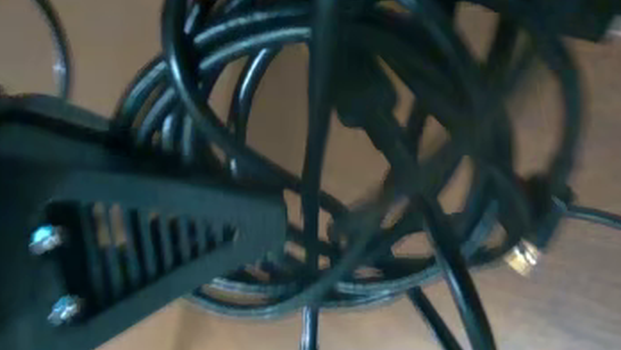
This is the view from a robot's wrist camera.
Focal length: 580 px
distance from the spot at pixel <332, 143> to the spot at pixel <2, 218>?
1. 0.437 m
2. 0.702 m
3. 0.272 m
4. 0.169 m
1.
What depth would a depth sensor at the camera report for the spot at pixel <238, 29>?
1. 0.070 m
2. 0.147 m
2.
What distance separates the spot at pixel <272, 145> from the camera?
1. 0.700 m
2. 1.368 m
3. 0.358 m
4. 2.676 m
1.
When you look at this picture and think about how far things are from the camera, which would you say is nearer, the spot at pixel <216, 261> or the spot at pixel <2, 218>?
1. the spot at pixel <216, 261>
2. the spot at pixel <2, 218>
2.
Which is at less depth: the spot at pixel <332, 143> or the spot at pixel <370, 52>?
1. the spot at pixel <370, 52>
2. the spot at pixel <332, 143>
1.
Check: the spot at pixel <206, 231> nearer than 0.4 m to camera?
1. No
2. Yes
2.
